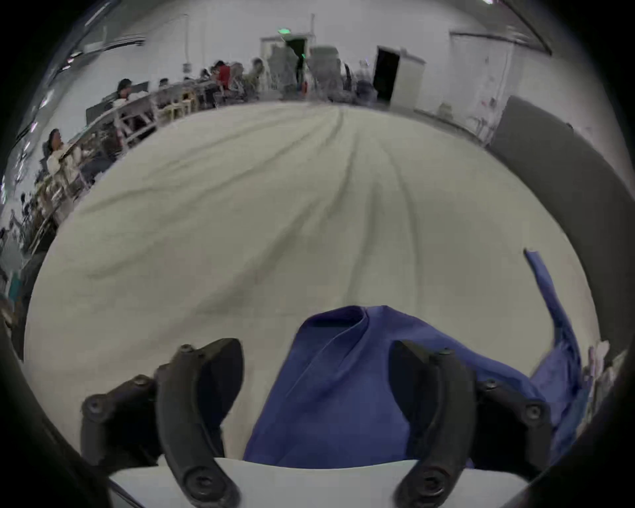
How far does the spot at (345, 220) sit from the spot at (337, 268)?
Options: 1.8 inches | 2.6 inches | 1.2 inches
2.6 inches
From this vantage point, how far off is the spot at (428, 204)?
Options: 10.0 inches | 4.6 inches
10.0 inches
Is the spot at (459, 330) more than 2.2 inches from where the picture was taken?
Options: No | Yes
Yes
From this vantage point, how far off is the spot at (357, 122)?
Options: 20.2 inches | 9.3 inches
20.2 inches
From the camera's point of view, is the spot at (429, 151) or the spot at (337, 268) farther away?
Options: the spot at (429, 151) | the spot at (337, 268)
the spot at (429, 151)
